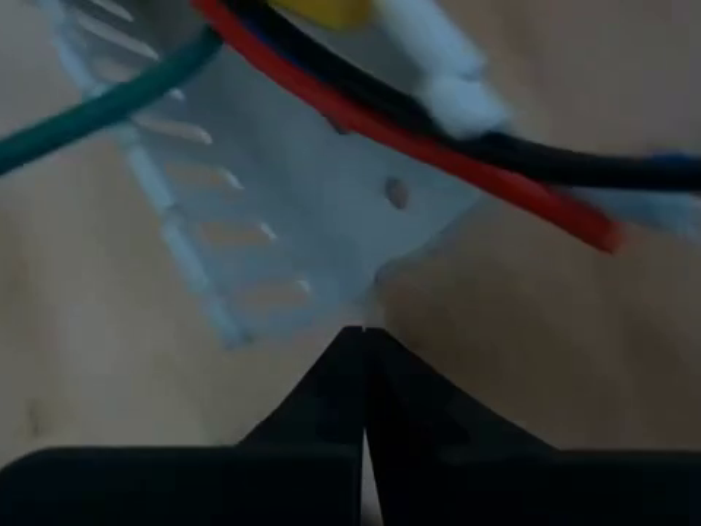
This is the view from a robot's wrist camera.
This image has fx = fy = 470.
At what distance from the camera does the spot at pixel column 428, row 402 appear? 6.9 cm
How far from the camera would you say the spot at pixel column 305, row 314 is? 12.9 cm
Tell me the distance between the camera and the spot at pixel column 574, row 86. 10.2 cm
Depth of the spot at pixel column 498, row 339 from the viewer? 10.8 cm
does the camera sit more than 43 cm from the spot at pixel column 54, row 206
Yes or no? No
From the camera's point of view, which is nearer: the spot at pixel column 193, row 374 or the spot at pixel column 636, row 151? The spot at pixel column 636, row 151
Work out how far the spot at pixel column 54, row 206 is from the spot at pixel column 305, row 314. 12.7 cm
